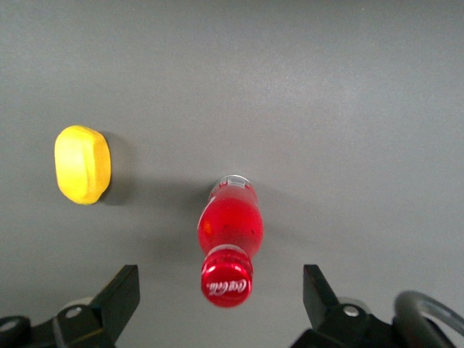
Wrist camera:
[request] Hit the lemon sideways toward the farthest side edge of the frame. Which way is that, left or right?
[reply] Right.
[request] Shove the lemon toward the coke bottle @ (231, 230): does it go left or right in this picture?
[reply] Right.
[request] Suppose a person claims the coke bottle @ (231, 230) is farther from the lens than the lemon. Is that person wrong or right?
[reply] Wrong.
